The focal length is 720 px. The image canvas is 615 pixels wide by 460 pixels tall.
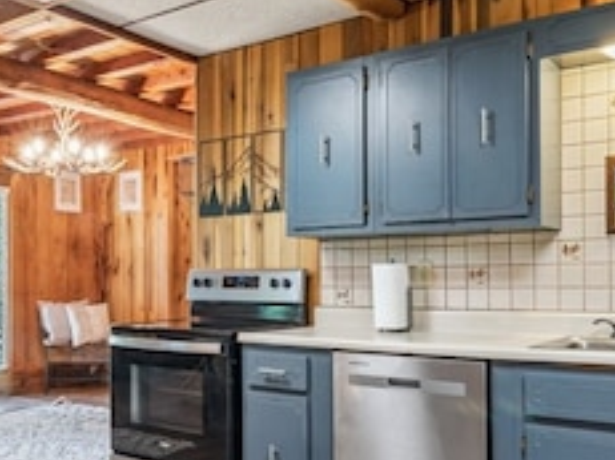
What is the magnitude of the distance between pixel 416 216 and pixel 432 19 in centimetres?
94

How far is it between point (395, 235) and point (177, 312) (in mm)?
4948

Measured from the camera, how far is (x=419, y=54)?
3.11m

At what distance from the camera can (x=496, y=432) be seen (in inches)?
96.2

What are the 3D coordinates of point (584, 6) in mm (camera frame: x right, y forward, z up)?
(1060, 2891, 848)

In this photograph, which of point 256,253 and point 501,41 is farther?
point 256,253

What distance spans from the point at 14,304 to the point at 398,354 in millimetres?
5751

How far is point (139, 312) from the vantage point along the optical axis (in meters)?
7.98

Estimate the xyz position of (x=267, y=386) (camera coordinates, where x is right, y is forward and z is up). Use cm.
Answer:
(-17, 301, -67)

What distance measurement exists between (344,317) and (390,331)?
415 millimetres

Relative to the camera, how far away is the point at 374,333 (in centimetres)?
319

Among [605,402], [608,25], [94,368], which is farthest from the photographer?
[94,368]

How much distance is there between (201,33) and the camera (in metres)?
3.79

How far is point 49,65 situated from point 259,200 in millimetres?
2325

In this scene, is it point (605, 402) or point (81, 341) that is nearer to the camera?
point (605, 402)

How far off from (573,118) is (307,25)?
1402 millimetres

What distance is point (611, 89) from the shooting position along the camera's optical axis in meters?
2.92

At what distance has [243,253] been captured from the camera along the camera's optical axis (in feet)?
12.8

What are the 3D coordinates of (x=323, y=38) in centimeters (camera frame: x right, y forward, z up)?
(7, 372, 95)

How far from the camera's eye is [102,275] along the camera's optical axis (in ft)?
27.0

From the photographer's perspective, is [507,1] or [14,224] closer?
[507,1]

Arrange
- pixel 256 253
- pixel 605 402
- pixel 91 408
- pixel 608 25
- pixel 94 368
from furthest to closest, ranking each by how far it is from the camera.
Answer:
pixel 94 368
pixel 91 408
pixel 256 253
pixel 608 25
pixel 605 402

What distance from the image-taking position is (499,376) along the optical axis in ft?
8.01
